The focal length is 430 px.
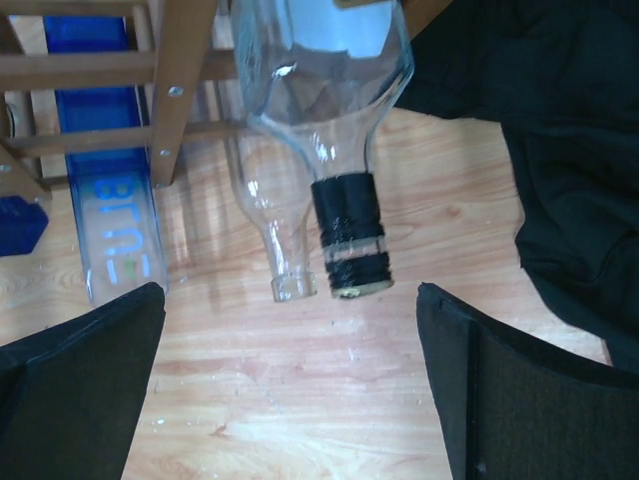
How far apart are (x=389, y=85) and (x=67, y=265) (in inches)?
17.86

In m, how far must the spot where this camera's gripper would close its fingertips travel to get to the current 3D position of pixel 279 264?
0.140

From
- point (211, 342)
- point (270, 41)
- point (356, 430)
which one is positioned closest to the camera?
point (270, 41)

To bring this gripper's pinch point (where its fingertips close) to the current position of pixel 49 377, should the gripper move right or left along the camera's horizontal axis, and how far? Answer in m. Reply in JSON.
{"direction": "left", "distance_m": 0.042}

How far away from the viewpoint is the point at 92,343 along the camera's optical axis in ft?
0.319

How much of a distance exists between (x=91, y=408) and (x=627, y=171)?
0.889 ft

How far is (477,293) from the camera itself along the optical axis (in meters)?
0.312

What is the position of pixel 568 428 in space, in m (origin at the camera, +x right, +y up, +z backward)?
(0.037, -0.028, -0.065)

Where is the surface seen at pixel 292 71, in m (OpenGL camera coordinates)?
(-0.011, 0.068, -0.173)

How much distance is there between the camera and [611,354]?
0.268 metres

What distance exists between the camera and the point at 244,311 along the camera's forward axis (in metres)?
0.392

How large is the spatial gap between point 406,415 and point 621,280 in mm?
176

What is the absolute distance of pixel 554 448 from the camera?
68mm

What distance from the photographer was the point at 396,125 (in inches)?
13.06

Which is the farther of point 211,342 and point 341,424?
point 211,342

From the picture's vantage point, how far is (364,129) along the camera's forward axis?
0.185 meters

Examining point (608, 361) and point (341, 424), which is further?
point (341, 424)

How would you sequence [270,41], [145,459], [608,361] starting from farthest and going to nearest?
1. [145,459]
2. [608,361]
3. [270,41]

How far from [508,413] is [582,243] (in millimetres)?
210

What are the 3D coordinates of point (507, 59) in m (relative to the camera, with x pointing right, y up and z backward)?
(0.114, 0.110, -0.262)

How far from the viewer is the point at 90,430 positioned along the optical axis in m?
0.097

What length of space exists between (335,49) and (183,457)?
0.414 meters

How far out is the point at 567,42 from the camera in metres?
0.262

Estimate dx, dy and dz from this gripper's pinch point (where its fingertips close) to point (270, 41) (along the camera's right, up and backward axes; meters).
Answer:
(-0.009, 0.098, -0.022)

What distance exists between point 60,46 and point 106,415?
323mm

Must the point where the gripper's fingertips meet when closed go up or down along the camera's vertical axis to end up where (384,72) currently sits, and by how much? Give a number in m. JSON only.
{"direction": "up", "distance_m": 0.089}

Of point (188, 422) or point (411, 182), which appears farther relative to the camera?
point (188, 422)
